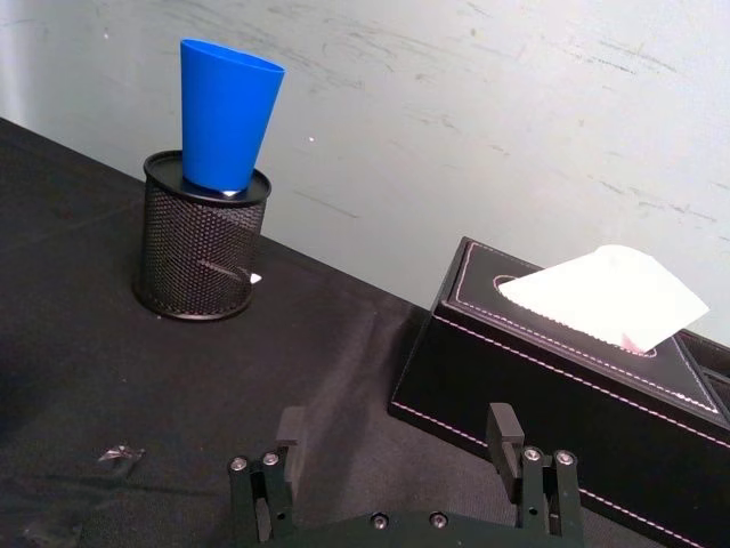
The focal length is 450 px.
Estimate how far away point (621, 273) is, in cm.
30.0
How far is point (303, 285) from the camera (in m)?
0.411
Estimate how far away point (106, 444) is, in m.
0.225
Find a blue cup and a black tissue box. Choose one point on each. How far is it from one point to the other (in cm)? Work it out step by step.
Blue cup: pixel (232, 86), depth ≈ 25.8 cm
Black tissue box: pixel (642, 419), depth ≈ 24.7 cm
Offset in the image plane ≈ 29.8 cm
Depth offset = 25.8 - 24.7 = 1.1 cm
Total distance = sqrt(offset in the image plane^2 + depth offset^2) = sqrt(29.8^2 + 1.1^2) = 29.8 cm
